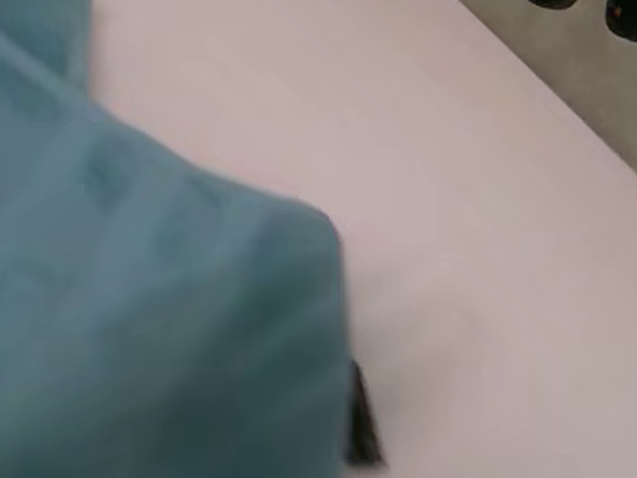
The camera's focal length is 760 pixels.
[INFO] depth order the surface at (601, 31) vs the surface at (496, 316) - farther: surface at (601, 31)
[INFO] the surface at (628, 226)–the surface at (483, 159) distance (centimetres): 13.6
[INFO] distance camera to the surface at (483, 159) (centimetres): 55.5
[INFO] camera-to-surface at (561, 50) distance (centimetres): 68.0
